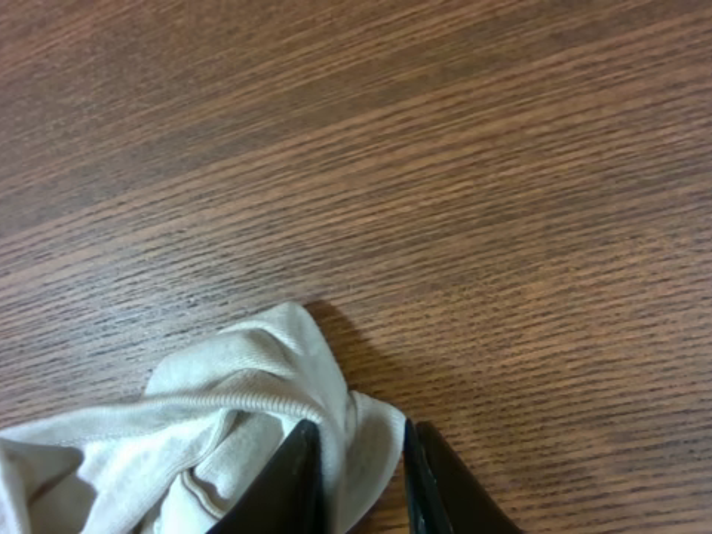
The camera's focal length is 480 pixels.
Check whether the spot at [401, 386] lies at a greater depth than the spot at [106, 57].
No.
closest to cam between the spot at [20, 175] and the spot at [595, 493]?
The spot at [595, 493].
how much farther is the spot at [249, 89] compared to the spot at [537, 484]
3.0 cm.
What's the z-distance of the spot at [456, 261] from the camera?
12.0 cm.
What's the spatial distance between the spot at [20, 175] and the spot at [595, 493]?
19.2 cm.
